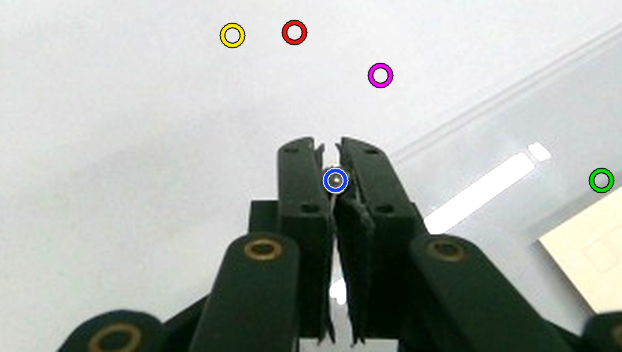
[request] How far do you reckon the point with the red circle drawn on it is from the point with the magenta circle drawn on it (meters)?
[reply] My estimate is 0.038 m.
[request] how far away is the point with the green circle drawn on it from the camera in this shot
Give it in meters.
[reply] Roughly 0.175 m from the viewpoint.
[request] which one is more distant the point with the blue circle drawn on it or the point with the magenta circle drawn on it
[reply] The point with the magenta circle drawn on it is more distant.
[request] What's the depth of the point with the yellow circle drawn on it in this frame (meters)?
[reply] Somewhere near 0.177 m.
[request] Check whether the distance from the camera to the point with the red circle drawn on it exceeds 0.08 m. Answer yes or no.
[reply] Yes.
